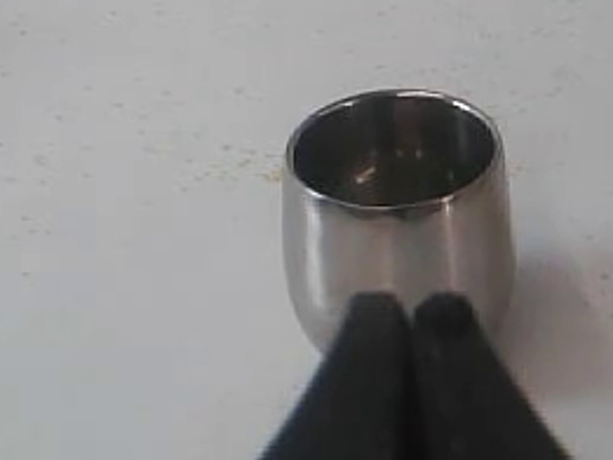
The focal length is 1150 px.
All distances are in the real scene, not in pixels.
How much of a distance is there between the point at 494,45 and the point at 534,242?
156mm

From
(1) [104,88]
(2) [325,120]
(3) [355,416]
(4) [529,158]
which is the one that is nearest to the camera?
(3) [355,416]

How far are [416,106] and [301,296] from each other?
0.073m

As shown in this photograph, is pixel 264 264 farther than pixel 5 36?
No

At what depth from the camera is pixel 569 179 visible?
45.8 cm

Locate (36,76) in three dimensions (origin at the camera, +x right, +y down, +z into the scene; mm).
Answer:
(-133, -77, 580)

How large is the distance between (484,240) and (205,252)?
13.4 centimetres

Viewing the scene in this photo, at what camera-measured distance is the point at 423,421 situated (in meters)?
0.093

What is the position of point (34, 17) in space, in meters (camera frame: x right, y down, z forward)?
(-0.150, -0.117, 0.642)

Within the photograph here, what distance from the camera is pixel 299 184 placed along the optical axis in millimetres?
336

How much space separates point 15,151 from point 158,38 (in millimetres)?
114

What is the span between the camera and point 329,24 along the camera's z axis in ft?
1.935

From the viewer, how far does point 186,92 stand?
548 millimetres

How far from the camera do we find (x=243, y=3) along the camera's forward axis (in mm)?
625

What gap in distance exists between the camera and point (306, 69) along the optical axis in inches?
21.78

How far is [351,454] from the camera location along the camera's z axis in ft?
0.288

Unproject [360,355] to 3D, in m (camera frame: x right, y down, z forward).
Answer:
(0.005, 0.011, 0.102)

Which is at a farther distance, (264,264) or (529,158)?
(529,158)

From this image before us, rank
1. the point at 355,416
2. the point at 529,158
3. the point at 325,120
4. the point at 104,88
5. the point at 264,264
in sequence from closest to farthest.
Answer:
the point at 355,416 < the point at 325,120 < the point at 264,264 < the point at 529,158 < the point at 104,88

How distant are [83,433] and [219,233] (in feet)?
0.342

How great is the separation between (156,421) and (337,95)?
0.669 feet

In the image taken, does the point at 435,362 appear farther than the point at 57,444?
No

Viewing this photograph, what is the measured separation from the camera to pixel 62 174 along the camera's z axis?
50.0 cm
